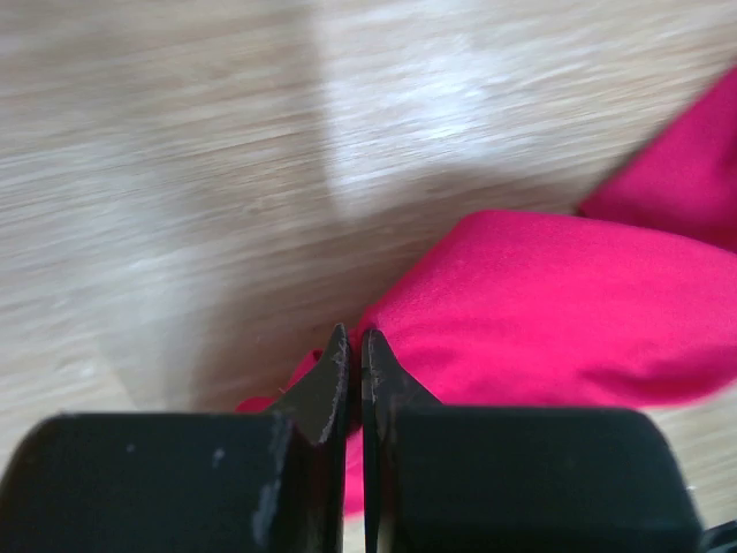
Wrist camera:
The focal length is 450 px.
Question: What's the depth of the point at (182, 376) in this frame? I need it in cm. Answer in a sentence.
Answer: Relative to the camera, the point at (182, 376) sits at a depth of 18.6 cm.

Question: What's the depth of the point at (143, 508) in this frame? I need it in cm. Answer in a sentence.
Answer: Relative to the camera, the point at (143, 508) sits at a depth of 3.0 cm.

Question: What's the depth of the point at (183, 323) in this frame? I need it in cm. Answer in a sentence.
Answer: Relative to the camera, the point at (183, 323) sits at a depth of 17.3 cm.

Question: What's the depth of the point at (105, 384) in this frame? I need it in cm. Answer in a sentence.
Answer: Relative to the camera, the point at (105, 384) sits at a depth of 17.8 cm.

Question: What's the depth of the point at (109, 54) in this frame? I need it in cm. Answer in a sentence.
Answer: Relative to the camera, the point at (109, 54) sits at a depth of 12.2 cm.

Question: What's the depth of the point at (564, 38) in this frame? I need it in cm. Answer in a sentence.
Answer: Relative to the camera, the point at (564, 38) sits at a depth of 14.9 cm.

